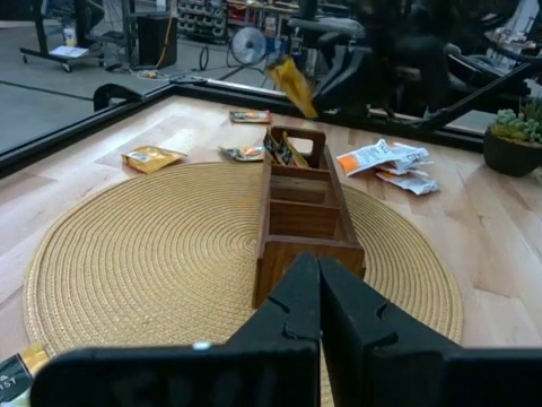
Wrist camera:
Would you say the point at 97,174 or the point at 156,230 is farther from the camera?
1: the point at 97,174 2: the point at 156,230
1: the point at 97,174
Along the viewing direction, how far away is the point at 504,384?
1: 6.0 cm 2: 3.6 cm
2: 3.6 cm
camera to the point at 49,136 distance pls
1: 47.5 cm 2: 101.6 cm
1: 47.5 cm
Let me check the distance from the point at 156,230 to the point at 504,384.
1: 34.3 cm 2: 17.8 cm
1: 34.3 cm
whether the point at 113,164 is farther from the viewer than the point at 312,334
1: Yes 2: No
1: Yes
